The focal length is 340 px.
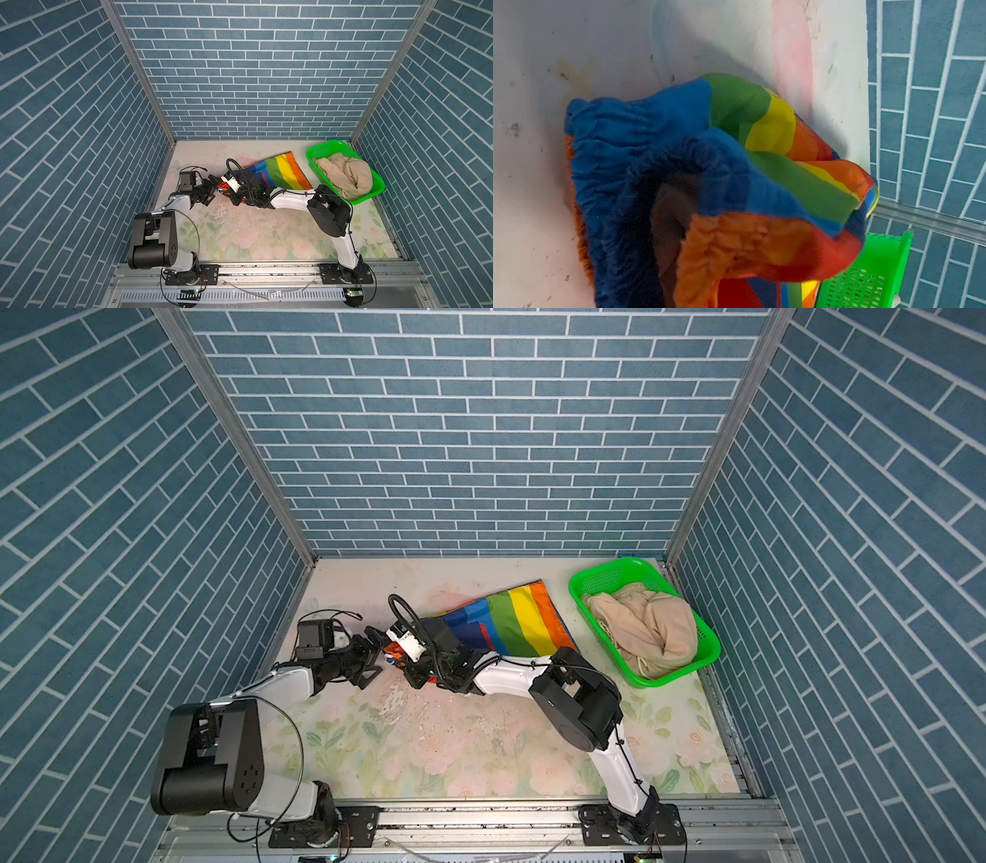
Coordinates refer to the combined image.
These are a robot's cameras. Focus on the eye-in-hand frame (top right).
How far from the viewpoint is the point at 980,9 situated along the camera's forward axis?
1.490 feet

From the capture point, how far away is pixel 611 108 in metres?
0.119

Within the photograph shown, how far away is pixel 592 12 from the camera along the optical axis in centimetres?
12.1

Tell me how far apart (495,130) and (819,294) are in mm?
580

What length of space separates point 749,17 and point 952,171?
25.86 inches

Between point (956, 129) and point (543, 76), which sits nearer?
point (543, 76)

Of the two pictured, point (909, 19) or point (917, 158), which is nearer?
point (909, 19)

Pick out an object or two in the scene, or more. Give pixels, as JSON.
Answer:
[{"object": "gathered waistband", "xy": [699, 257]}]

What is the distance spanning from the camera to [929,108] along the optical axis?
620 mm

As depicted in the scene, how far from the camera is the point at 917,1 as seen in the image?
0.471 metres

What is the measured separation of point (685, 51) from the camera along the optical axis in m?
0.176

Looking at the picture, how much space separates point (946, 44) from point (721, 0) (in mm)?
417

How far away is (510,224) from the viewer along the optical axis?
10.5 centimetres

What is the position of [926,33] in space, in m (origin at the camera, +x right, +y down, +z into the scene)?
(0.231, -0.144, 0.502)

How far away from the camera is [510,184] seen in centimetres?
10.3

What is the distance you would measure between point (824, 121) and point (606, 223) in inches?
14.49

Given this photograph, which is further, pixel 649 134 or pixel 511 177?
pixel 649 134

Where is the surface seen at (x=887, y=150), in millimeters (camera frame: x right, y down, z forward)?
(286, -4, 762)
